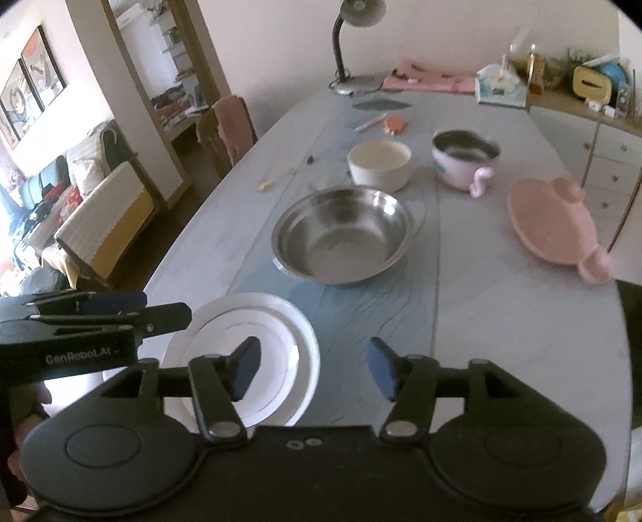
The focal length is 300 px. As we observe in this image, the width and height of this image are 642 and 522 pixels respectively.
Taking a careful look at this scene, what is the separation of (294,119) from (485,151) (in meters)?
0.603

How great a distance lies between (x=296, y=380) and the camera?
0.297 metres

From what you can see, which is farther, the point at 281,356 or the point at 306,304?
the point at 306,304

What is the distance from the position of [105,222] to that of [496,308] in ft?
6.611

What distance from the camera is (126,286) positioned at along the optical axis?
1695 millimetres

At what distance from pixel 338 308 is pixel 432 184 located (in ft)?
0.971

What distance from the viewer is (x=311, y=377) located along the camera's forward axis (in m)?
0.294

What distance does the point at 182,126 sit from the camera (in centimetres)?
311.1

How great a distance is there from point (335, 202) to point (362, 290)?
0.152m

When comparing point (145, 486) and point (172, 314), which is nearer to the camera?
point (145, 486)

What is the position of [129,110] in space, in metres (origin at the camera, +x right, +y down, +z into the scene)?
(-1.359, -1.190, 1.640)

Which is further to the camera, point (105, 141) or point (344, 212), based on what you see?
point (105, 141)

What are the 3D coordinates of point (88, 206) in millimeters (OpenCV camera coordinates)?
(-1382, -404, 1412)

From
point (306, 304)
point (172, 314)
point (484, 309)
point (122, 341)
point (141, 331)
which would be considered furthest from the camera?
point (306, 304)

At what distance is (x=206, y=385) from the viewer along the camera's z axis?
74mm

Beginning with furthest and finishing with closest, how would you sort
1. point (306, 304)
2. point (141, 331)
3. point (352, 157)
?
1. point (352, 157)
2. point (306, 304)
3. point (141, 331)

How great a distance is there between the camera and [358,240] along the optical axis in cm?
44.2

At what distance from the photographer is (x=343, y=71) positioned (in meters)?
0.920

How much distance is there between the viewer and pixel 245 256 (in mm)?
479

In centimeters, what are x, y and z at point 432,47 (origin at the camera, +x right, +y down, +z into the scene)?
(46.7, -89.5, 87.0)

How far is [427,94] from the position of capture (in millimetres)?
802

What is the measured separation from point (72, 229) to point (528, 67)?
2.307 metres

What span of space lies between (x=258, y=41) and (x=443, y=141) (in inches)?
43.05
